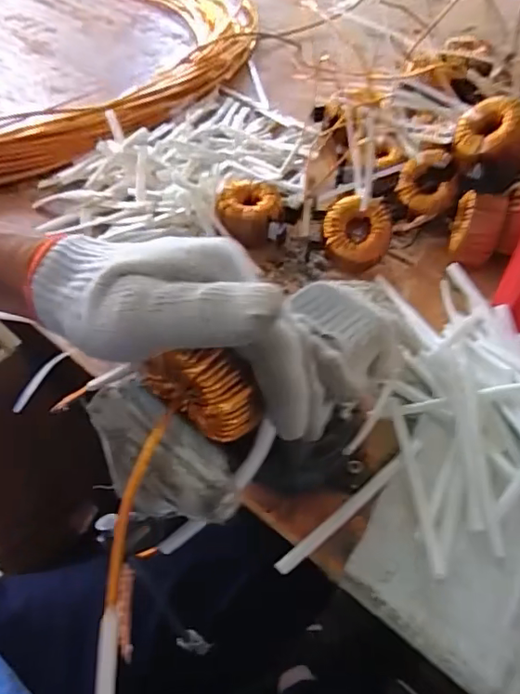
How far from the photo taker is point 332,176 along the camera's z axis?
71.3cm

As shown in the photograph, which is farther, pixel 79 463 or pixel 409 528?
pixel 79 463

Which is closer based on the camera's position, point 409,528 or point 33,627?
point 409,528

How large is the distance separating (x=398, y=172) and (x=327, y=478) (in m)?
0.401

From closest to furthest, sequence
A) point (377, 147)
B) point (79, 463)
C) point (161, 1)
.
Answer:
point (377, 147) → point (79, 463) → point (161, 1)

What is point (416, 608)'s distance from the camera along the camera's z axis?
334mm

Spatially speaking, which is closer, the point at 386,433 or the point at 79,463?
the point at 386,433

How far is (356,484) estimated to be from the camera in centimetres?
40.5

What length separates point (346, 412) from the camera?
40.0 cm

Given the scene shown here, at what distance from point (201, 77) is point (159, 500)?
29.15 inches

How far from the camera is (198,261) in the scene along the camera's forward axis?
0.848ft

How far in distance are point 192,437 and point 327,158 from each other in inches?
22.47

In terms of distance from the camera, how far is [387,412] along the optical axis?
1.472 ft

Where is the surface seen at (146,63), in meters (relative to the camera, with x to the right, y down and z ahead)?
(-0.184, -0.439, 1.006)

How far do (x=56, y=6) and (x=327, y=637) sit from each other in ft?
4.499

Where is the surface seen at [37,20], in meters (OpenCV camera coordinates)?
(-0.397, -0.553, 1.121)

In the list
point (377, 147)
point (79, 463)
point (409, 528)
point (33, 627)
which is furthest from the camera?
point (79, 463)

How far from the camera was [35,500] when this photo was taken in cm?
91.1

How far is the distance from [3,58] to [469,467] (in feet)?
3.274

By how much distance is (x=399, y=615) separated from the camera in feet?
1.091

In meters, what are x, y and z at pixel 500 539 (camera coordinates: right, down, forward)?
(0.184, 0.150, 0.369)

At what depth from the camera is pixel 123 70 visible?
38.55 inches

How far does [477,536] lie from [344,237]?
33.5cm
